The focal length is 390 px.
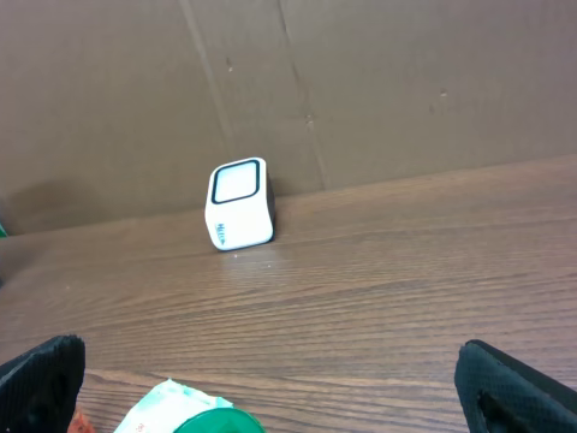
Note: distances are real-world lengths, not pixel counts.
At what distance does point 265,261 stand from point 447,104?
332 mm

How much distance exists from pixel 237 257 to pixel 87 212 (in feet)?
1.572

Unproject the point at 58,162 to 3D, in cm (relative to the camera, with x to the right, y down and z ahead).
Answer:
(-47.5, -11.0, 77.9)

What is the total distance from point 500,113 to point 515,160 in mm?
73

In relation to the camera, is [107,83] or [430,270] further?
[107,83]

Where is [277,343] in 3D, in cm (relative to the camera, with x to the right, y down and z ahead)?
(-1.1, 11.8, 36.2)

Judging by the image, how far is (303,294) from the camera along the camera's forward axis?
419 millimetres

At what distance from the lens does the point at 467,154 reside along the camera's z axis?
1.875ft

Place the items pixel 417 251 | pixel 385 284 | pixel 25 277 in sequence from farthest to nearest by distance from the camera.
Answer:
pixel 25 277 > pixel 417 251 > pixel 385 284

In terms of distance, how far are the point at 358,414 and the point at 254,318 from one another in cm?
15.6

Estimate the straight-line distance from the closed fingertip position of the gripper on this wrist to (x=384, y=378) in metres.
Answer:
0.237

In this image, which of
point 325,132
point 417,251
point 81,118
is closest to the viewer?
point 417,251

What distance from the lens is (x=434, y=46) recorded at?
1.690 feet

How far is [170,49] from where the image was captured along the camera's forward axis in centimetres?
60.6

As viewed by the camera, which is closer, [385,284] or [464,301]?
[464,301]

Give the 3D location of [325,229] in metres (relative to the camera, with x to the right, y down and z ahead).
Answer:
(0.049, 0.017, 0.531)

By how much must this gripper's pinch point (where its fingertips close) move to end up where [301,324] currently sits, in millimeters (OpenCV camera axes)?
(16, 69, 283)

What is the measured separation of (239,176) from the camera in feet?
1.870

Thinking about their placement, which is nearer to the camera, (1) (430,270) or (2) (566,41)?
(1) (430,270)

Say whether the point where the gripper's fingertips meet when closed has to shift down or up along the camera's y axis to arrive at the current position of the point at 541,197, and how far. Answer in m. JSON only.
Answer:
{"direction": "up", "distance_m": 0.056}

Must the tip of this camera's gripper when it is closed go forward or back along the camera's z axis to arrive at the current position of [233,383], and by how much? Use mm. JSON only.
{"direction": "forward", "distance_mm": 239}

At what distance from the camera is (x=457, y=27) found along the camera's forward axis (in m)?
0.499

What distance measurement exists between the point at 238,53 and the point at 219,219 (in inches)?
10.08

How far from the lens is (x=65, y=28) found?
0.634 metres

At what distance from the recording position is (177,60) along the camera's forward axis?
2.005ft

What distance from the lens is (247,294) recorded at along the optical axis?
44.5 cm

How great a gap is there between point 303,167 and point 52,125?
50.4 cm
